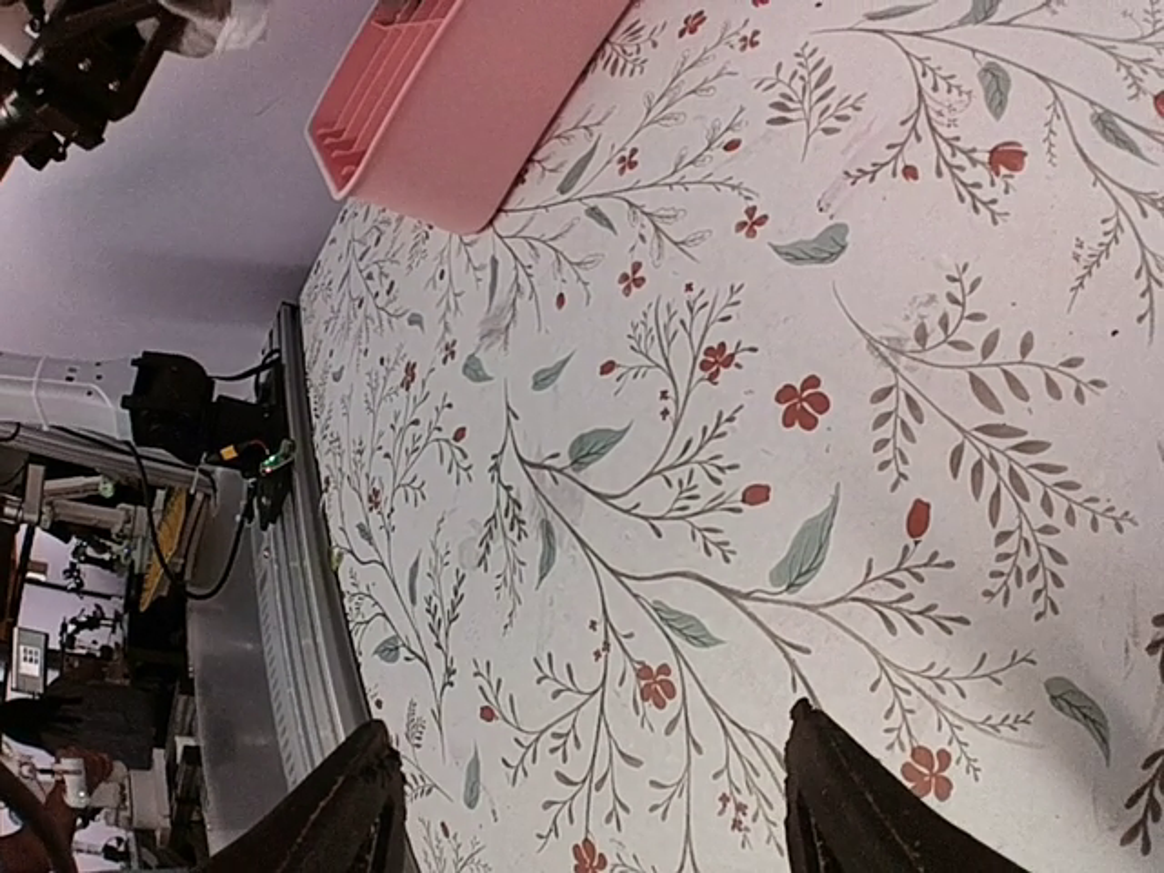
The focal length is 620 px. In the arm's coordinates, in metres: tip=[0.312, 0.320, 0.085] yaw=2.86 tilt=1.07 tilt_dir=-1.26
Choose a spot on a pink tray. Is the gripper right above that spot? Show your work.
Pink tray: pixel (446, 90)
Going straight down, the gripper lands at: (807, 705)
Offset right in the picture: about -0.102 m
Offset up in the picture: about 0.270 m
Picture right, in the arm's axes = (cos(yaw), sin(yaw)) = (cos(2.86), sin(2.86)) = (-0.961, 0.278)
Picture up, in the arm's axes = (-sin(yaw), cos(yaw)) = (-0.278, -0.961)
Move = offset right * picture right + offset up * picture up = -0.102 * (-0.961, 0.278) + 0.270 * (-0.278, -0.961) = (0.023, -0.288) m
Goal = tip + move = (0.312, 0.320) + (0.023, -0.288) = (0.335, 0.032) m
Distance to move = sqrt(0.023^2 + (-0.288)^2) = 0.289 m
Lined up (within 0.02 m)? 0.289 >= 0.02, so no
